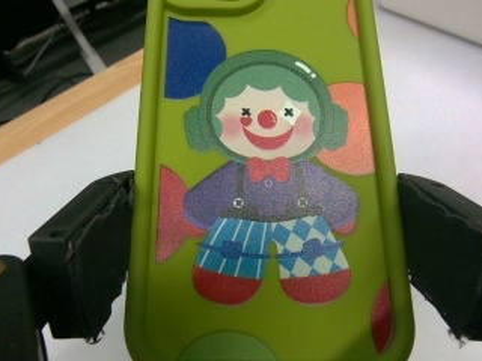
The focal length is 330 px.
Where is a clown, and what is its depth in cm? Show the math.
Pixel: (267, 118)
Edges: (270, 51), (270, 263)
Size in pixels = 263 - 51 = 212 px
Physical size ≈ 6.0 cm
Depth = focal length · physical size / size in pixels = 330 · 6.0 / 212 = 9.3 cm
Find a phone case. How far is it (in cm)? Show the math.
Pixel: (270, 280)
Edges: (136, 180), (395, 180)
Size in pixels = 395 - 136 = 259 px
Physical size ≈ 6.9 cm
Depth = focal length · physical size / size in pixels = 330 · 6.9 / 259 = 8.8 cm
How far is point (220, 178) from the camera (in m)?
0.09
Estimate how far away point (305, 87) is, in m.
0.09
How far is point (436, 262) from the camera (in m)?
0.07
